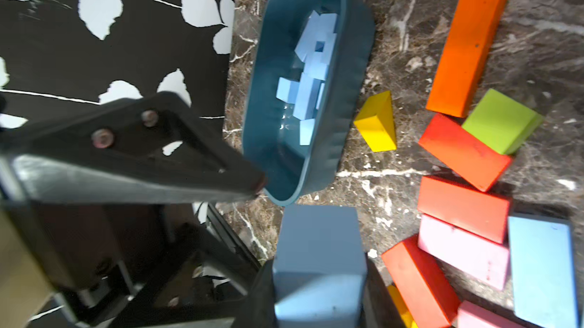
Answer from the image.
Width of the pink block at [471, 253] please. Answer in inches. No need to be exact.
1

